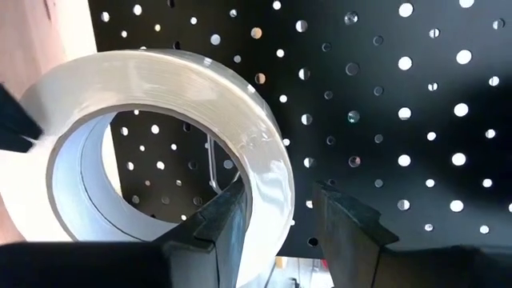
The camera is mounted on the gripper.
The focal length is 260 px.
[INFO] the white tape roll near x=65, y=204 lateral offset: 9.4 cm left
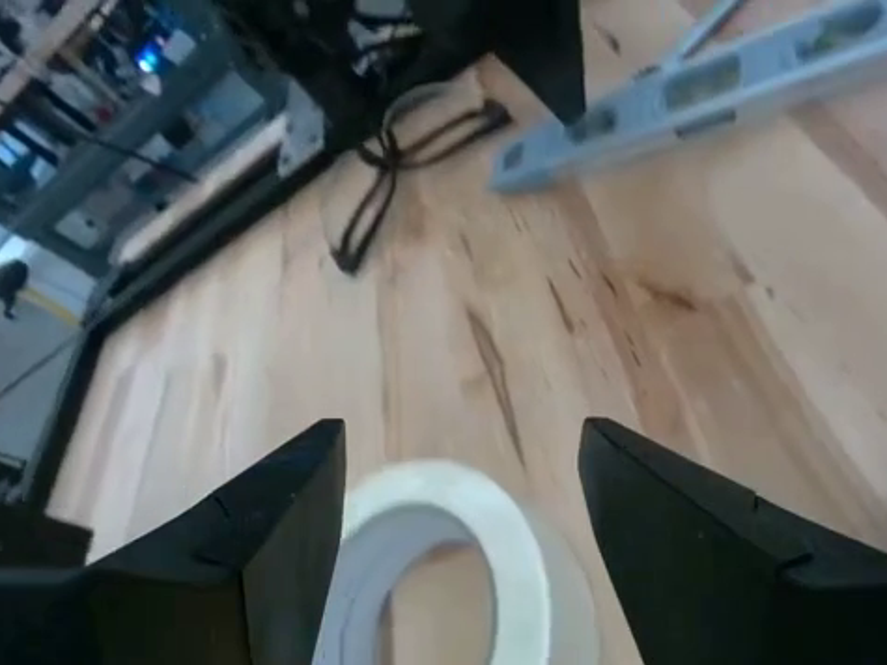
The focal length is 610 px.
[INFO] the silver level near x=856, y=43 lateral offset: 16.2 cm right
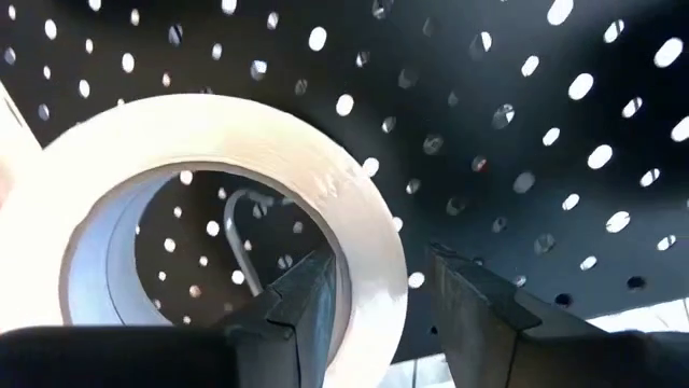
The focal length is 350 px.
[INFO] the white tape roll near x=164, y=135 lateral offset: 6.1 cm left
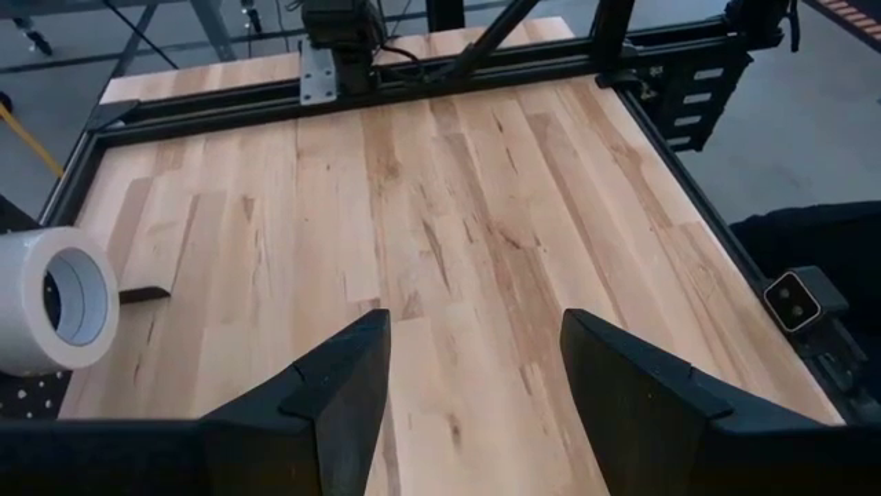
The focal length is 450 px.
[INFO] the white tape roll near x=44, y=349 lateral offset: 29.8 cm left
